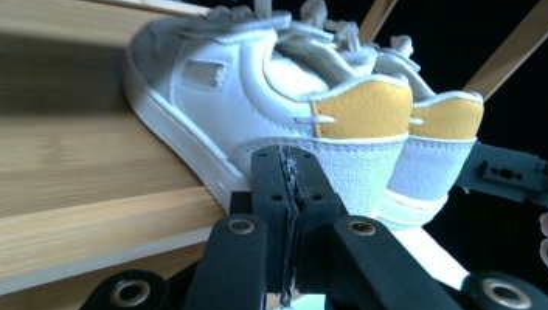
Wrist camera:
Is the point at (523, 254) in excess of 1700 millimeters from the lens? Yes or no?
no
What is the true 3D distance from the point at (33, 101) to the point at (58, 135)?
around 25 millimeters
Is distance camera to the point at (509, 177) smaller than 300 millimeters? Yes or no?
yes
